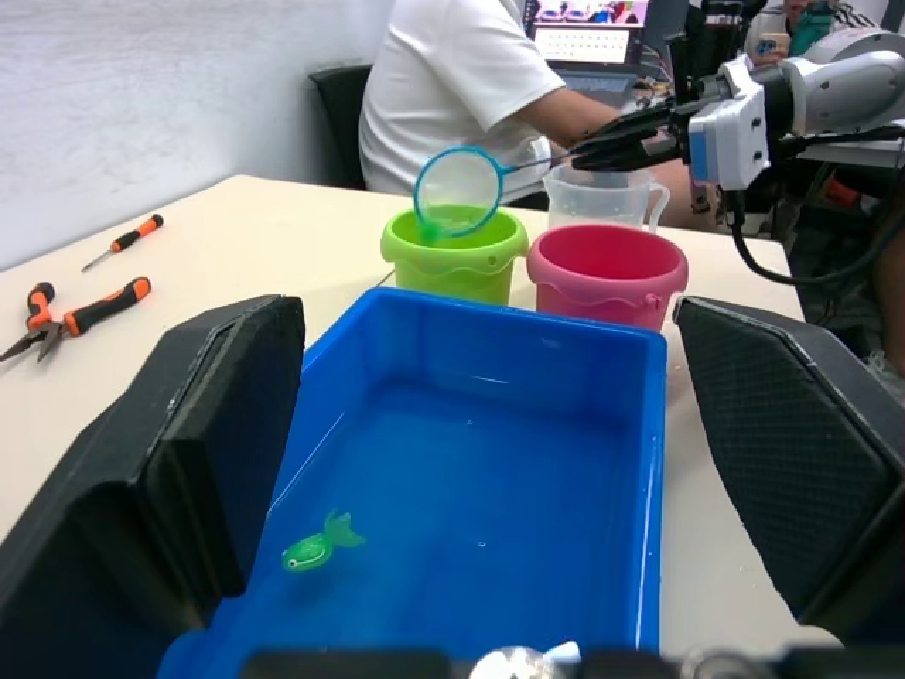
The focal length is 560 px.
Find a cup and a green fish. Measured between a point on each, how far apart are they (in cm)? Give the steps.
Cup: at (467, 268), depth ≈ 39.6 cm
Green fish: at (313, 552), depth ≈ 26.0 cm
Offset across the image ≈ 16.8 cm
Depth offset = 39.6 − 26.0 = 13.6 cm
Distance = √(offset across the image² + depth offset²) = √(16.8² + 13.6²) = 21.6 cm
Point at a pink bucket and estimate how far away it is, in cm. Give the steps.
Location: (614, 286)
Opposite edges: (527, 260), (685, 285)
Size in pixels = √((685 − 527)² + (285 − 260)²) = 160 px
True size ≈ 10.6 cm
Depth = focal length × true size ÷ size in pixels = 560 × 10.6 ÷ 160 = 37.1 cm
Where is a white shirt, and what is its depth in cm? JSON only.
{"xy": [460, 67], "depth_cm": 91.2}
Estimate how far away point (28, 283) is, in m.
0.572
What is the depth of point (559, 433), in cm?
35.3
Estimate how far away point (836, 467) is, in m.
0.061
